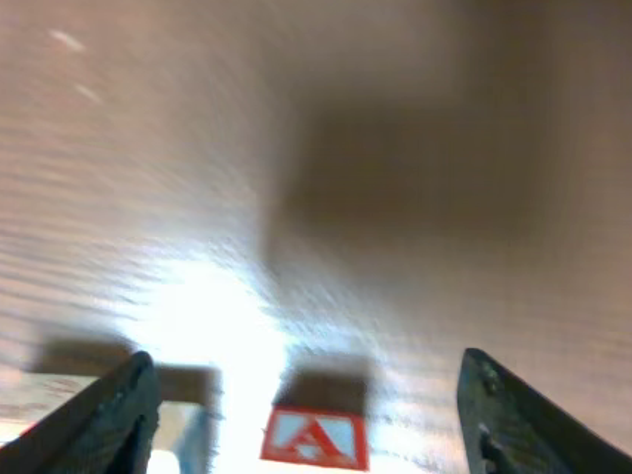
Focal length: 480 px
- claw tip to the little red block at [311, 436] distance: 0.049 m
